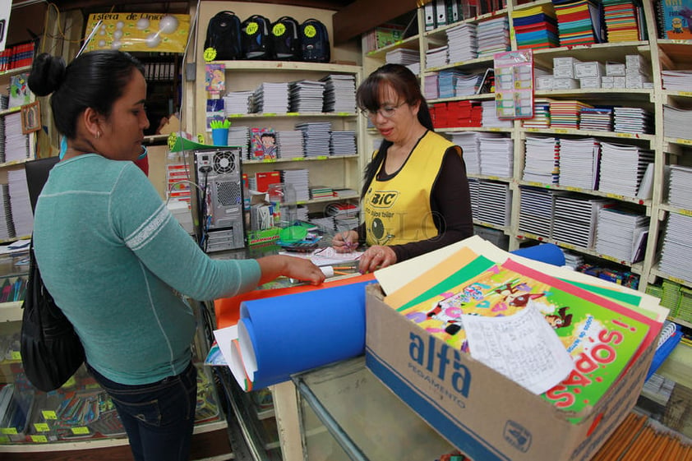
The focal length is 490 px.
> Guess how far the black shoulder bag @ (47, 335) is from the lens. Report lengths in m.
1.191
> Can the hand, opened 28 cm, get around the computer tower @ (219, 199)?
Yes.
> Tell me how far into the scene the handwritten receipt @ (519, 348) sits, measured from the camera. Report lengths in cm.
64.1
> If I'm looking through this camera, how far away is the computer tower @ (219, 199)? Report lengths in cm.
209.8
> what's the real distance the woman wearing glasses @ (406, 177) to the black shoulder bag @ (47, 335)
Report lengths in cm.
107.5
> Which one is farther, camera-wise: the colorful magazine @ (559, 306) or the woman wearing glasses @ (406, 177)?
woman wearing glasses
